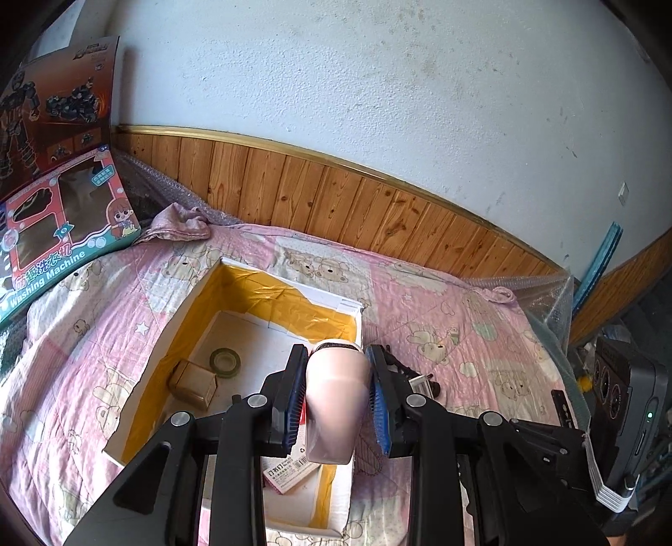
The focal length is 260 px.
How far is the spot at <471, 138> from where the picture was taken, in cm? Use a full sentence. -> From the lens, the spot at <471, 138> is about 49.8 cm away.
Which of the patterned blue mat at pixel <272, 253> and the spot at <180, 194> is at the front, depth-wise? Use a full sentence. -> I can't see the patterned blue mat here.
Find the yellow-lined white cardboard box and give the pixel. -> <268, 290>
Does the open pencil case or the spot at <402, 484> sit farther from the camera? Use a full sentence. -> This photo doesn't show any open pencil case.
What's the depth of the pale pink rounded case in this frame, in cm? Use a full sentence. -> From where the picture was taken, the pale pink rounded case is about 8.4 cm away.
What is the direct line distance between the spot at <226, 292> and the spot at <179, 97>, in cm? Use a full sentence. -> From the spot at <226, 292> to the spot at <179, 97> it is 49.1 cm.
